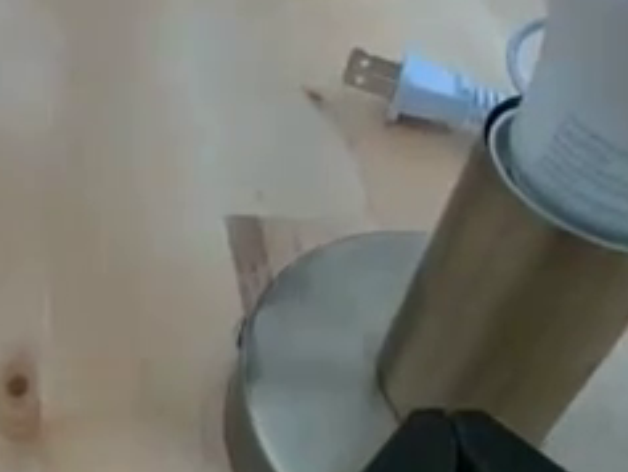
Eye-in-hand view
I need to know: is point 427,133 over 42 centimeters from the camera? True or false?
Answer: false
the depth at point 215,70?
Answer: 27.1 centimeters
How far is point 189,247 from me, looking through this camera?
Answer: 21.1 centimeters
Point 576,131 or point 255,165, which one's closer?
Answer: point 576,131
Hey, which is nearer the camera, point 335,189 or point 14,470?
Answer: point 14,470
